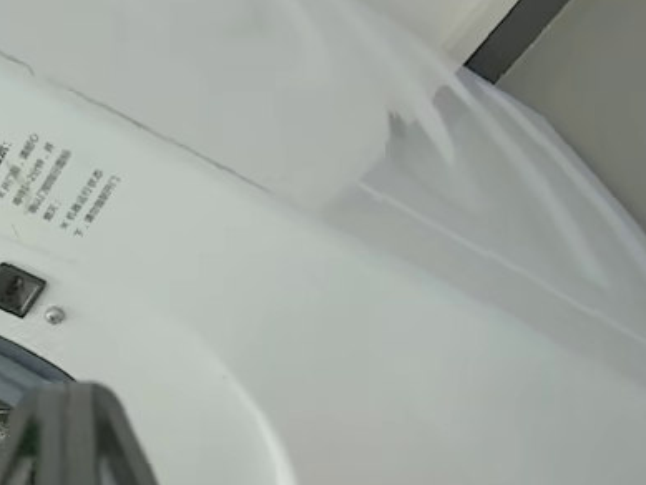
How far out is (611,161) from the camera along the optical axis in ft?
2.692

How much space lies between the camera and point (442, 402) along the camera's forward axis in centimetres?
40.1

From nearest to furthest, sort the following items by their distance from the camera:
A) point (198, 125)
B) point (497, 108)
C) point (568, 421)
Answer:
point (198, 125) < point (568, 421) < point (497, 108)

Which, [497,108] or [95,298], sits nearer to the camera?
[95,298]

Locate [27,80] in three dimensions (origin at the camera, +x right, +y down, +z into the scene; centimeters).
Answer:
(-9.7, -5.7, 27.1)

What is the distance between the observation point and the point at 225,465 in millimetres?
429

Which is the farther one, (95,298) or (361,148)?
(361,148)

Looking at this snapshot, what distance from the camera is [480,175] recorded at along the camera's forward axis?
1.854 ft

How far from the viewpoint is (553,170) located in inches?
29.14

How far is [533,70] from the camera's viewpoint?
0.967m

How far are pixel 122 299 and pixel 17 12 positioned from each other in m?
0.124

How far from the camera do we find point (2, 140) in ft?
0.916

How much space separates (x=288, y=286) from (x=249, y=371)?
47 millimetres

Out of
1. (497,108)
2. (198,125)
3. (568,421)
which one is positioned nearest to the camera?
(198,125)

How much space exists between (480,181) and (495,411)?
0.178 meters

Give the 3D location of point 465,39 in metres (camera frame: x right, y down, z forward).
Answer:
(0.137, -0.208, 0.969)

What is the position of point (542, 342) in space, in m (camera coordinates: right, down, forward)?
(0.091, 0.045, 0.393)

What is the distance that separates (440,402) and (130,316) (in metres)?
0.148

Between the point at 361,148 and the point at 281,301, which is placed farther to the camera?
the point at 361,148

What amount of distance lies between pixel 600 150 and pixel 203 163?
1.976ft

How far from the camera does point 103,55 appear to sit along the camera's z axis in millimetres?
320

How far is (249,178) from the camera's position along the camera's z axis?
31.7 cm

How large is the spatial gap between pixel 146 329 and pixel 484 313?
0.462 ft
